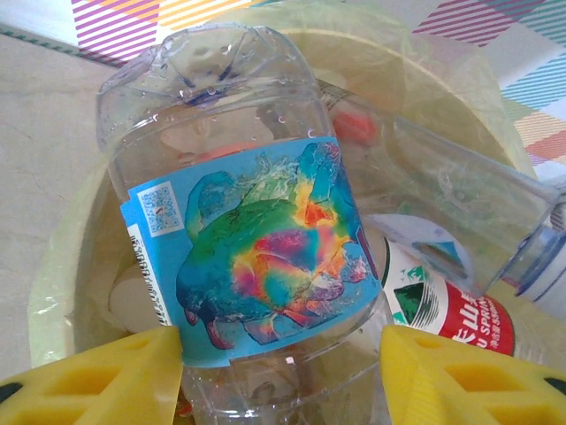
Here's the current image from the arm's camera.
Tell me the distance from the viewpoint to the red label at (451,310).
16.5cm
Looking at this photo, is point (519,265) or the blue fish-print label at (256,239) farther from where the picture was taken?
Point (519,265)
Which sits in front relative to the camera, point (468,169) or point (62,259)?
Point (62,259)
Depth check: which is nearer the camera, point (329,192) or point (413,174)?
Point (329,192)
How far is point (166,310) from me, looking through this camera?
9.0cm
What's the camera depth reading for point (39,166)?
38.2cm
How far apart are the blue fish-print label at (256,239) and point (166,310) in real space, point to point?
3.0cm
